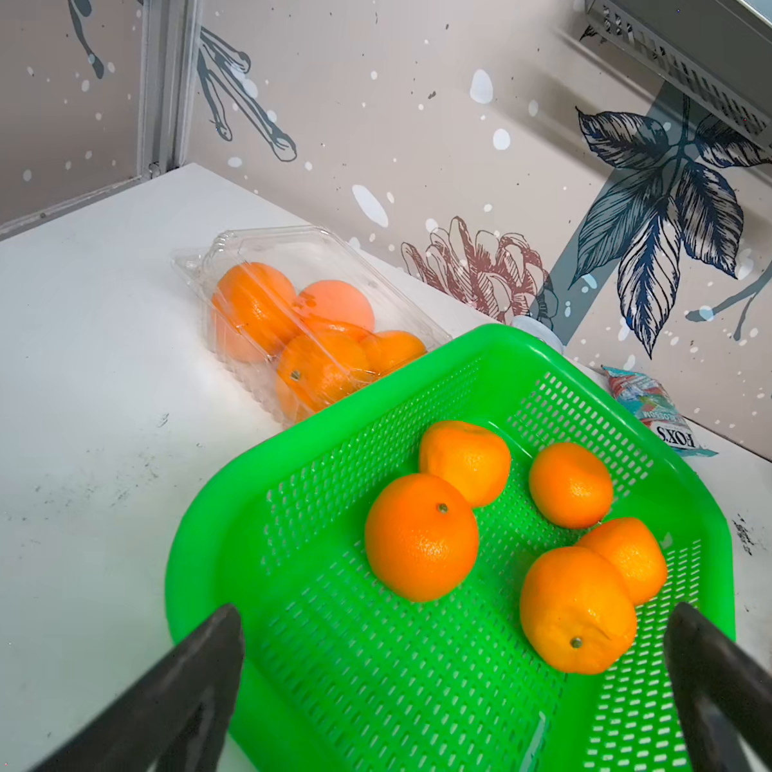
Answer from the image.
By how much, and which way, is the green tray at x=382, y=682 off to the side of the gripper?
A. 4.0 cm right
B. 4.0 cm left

B.

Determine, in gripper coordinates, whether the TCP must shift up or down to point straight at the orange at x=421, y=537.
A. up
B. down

B.

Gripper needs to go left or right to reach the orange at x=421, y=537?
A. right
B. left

B.

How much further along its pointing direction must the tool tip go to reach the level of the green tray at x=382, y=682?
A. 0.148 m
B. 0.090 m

B.

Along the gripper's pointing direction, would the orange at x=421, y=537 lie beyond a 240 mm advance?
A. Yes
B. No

B.

